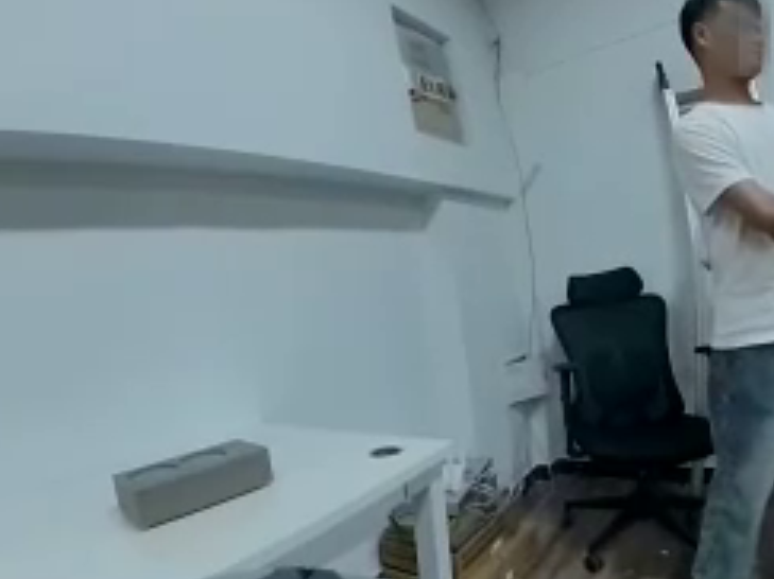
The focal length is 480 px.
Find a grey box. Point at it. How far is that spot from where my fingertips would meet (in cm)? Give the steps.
Where the fingertips would meet: at (290, 563), depth ≈ 10.7 cm
Grey box: at (192, 485), depth ≈ 75.1 cm
Ahead = object depth − fingertip depth = 75.1 − 10.7 = 64.4 cm
Right of the fingertips ≈ -20.0 cm
Down from the fingertips ≈ 18.8 cm
Straight-line distance = √(ahead² + right² + down²) = √(64.4² + (-20.0)² + 18.8²) = 70.0 cm
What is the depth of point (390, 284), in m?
1.85
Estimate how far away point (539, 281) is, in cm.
243.9
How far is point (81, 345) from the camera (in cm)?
104.3
